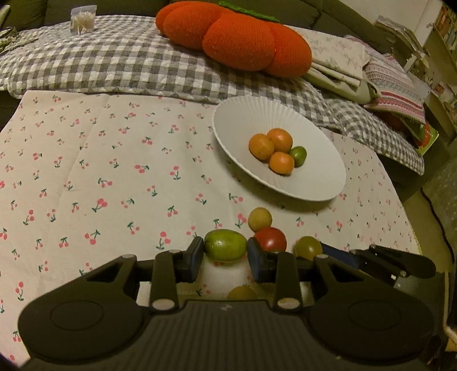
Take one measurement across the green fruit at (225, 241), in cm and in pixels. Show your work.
Physical size ≈ 2.7 cm
Edges: (225, 229), (225, 263)
Size in pixels = 263 − 229 = 34 px
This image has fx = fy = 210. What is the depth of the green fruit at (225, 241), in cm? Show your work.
Depth = focal length × physical size ÷ size in pixels = 210 × 2.7 ÷ 34 = 16.7 cm
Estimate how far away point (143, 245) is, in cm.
18.5
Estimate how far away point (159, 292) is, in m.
0.065
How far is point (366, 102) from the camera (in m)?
0.535
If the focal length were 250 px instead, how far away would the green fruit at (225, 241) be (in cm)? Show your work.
Depth = focal length × physical size ÷ size in pixels = 250 × 2.7 ÷ 34 = 19.9 cm
